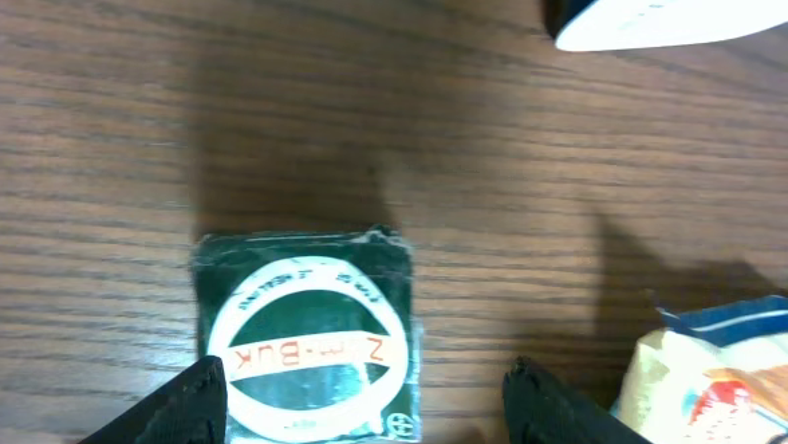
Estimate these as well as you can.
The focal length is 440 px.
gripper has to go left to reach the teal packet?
yes

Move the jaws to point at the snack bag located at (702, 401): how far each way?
right 3.9 inches; down 1.0 inches

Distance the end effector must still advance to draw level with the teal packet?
0.9 inches

